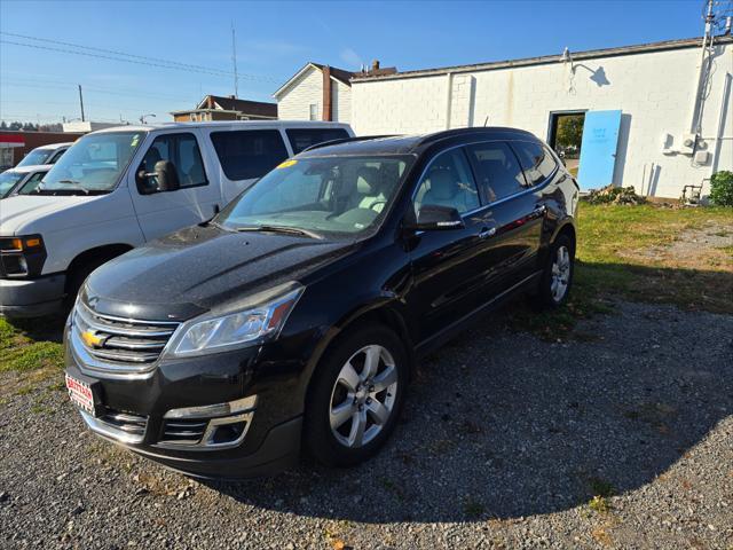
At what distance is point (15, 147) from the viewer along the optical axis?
33875 mm

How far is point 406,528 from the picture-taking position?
247 centimetres

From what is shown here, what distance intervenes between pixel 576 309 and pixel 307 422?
381 centimetres

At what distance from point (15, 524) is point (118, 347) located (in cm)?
104

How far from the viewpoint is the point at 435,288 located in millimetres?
3395

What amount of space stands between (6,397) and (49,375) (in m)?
0.37

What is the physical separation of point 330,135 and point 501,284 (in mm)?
4130

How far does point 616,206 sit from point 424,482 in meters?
12.8

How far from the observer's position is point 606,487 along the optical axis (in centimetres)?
269

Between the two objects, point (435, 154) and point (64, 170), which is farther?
point (64, 170)

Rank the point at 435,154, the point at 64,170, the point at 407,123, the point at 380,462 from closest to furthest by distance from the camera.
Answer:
the point at 380,462, the point at 435,154, the point at 64,170, the point at 407,123

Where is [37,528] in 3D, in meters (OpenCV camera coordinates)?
(-1.64, 1.26, 2.52)

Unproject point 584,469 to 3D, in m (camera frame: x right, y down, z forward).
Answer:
(1.22, 1.09, 2.85)

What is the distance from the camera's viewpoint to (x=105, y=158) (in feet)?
18.2

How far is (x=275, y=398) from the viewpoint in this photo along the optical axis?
2.38 metres

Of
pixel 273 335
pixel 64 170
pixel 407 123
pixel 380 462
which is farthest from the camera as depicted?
pixel 407 123

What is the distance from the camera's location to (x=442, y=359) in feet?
13.9

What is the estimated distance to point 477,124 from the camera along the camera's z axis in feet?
55.2

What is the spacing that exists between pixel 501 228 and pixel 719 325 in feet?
8.49

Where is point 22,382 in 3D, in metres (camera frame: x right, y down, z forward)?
(-2.79, 0.87, 4.12)

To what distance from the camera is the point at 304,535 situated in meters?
2.46
